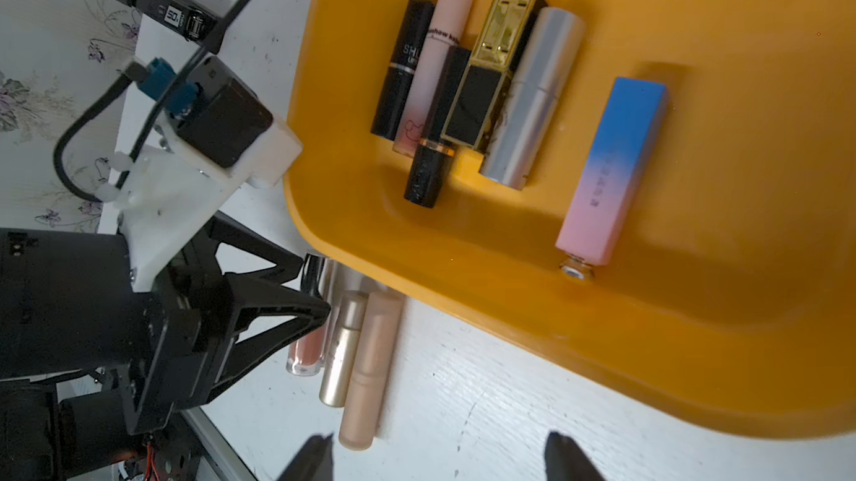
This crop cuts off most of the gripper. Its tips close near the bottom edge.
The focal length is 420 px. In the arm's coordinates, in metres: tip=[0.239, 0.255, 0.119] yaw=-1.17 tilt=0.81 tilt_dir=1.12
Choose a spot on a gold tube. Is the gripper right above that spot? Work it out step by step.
Gold tube: pixel (341, 354)
Where the gripper would land: (576, 367)
Offset right in the picture ≈ -0.132 m
Offset up in the picture ≈ -0.006 m (measured parallel to the ground, though from here the point appears above the landing spot)
Picture right, in the arm's axes = (cos(yaw), sin(yaw)) = (cos(-1.17), sin(-1.17)) = (0.390, -0.921)
Picture up, in the arm's axes = (-sin(yaw), cos(yaw)) = (0.921, 0.390)
Move = offset right · picture right + offset up · picture up = -0.132 · (0.390, -0.921) + (-0.006) · (0.921, 0.390) = (-0.057, 0.119) m
New position = tip + move = (0.239, 0.255) + (-0.057, 0.119) = (0.182, 0.374) m
Distance to move = √((-0.057)² + 0.119²) = 0.132 m
Lined up (within 0.02 m)? 0.132 ≥ 0.02, so no
